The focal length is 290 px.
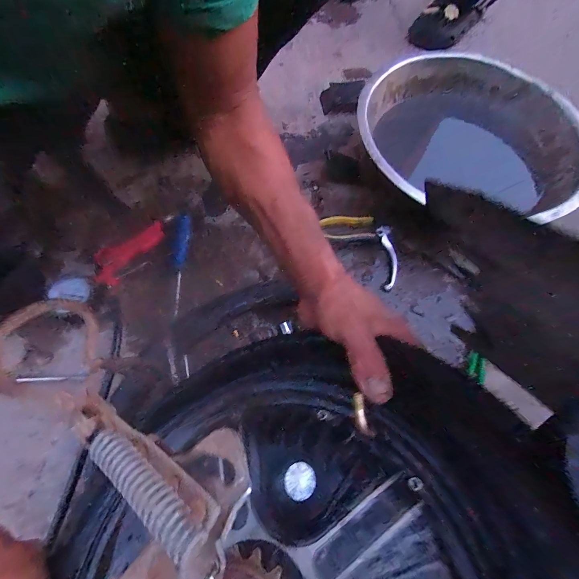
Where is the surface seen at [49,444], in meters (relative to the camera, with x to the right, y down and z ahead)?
(-0.317, 0.205, 0.387)

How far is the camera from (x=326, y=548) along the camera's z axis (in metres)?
0.154

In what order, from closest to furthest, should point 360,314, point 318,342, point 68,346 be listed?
point 360,314 → point 318,342 → point 68,346

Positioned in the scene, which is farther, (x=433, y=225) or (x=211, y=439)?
(x=433, y=225)

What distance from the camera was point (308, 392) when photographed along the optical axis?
0.237 metres

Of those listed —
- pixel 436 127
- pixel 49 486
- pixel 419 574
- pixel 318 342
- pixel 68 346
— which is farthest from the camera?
pixel 436 127

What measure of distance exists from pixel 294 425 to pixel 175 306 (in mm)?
285

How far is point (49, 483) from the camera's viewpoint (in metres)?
0.366

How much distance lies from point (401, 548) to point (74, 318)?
0.488 metres

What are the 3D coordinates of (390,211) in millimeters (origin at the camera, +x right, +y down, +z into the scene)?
(163, -127, 476)

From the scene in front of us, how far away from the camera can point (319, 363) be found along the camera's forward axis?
9.91 inches

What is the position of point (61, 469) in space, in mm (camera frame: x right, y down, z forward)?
(-293, 231, 377)

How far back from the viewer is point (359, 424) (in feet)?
0.627

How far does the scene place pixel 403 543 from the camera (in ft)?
0.490

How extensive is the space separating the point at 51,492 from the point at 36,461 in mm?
45

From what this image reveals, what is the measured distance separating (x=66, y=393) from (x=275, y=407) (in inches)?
13.81

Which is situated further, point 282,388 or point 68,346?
point 68,346

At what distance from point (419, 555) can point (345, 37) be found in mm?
999

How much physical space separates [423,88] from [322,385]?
946 millimetres

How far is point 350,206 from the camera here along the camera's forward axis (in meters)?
0.543

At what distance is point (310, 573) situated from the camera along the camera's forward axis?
5.89 inches

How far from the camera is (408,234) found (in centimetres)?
45.1

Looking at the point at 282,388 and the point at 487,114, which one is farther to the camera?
the point at 487,114
